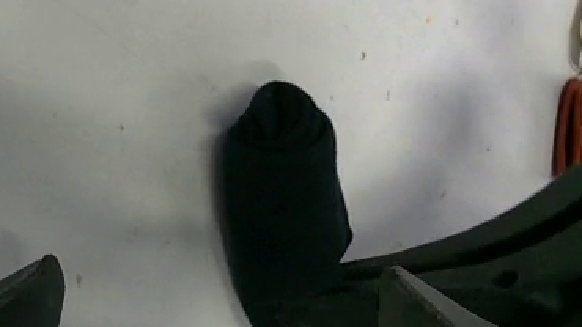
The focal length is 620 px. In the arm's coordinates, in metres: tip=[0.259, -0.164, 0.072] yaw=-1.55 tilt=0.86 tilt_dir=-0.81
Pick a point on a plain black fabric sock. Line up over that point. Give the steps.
Plain black fabric sock: pixel (285, 220)
Going straight down, the gripper lands at: (95, 208)
Gap right in the picture ≈ 0.058 m
Gap up in the picture ≈ -0.010 m
Picture right, in the arm's axes = (cos(yaw), sin(yaw)) = (cos(-1.55), sin(-1.55)) = (0.021, -1.000)
Picture up, in the arm's axes = (-sin(yaw), cos(yaw)) = (1.000, 0.021)
Move = gap right × picture right + gap up × picture up = 0.058 × (0.021, -1.000) + (-0.010) × (1.000, 0.021) = (-0.009, -0.058) m
Target = tip + move = (0.259, -0.164) + (-0.009, -0.058) = (0.250, -0.222) m
Length of the move = √((-0.009)² + (-0.058)²) = 0.059 m
Already lined up (within 0.02 m)? 0.059 ≥ 0.02, so no
